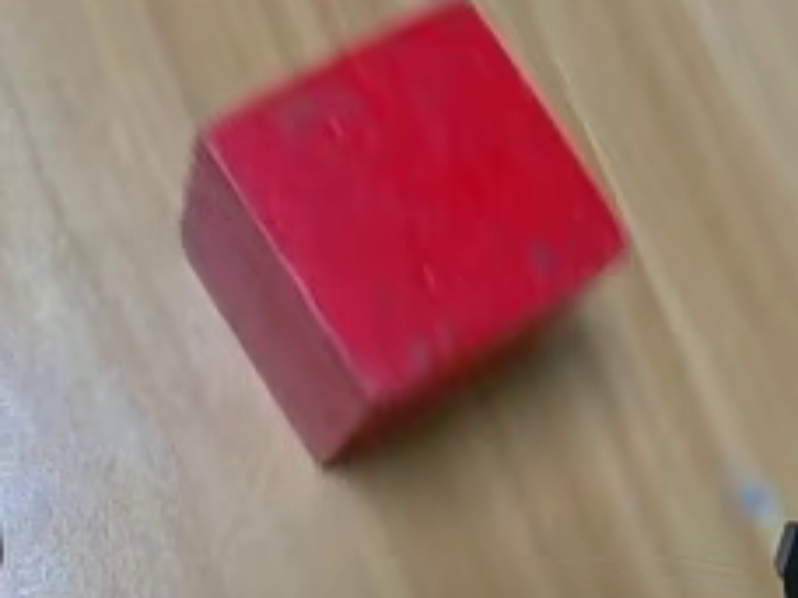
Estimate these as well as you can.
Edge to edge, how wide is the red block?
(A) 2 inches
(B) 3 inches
(A) 2 inches
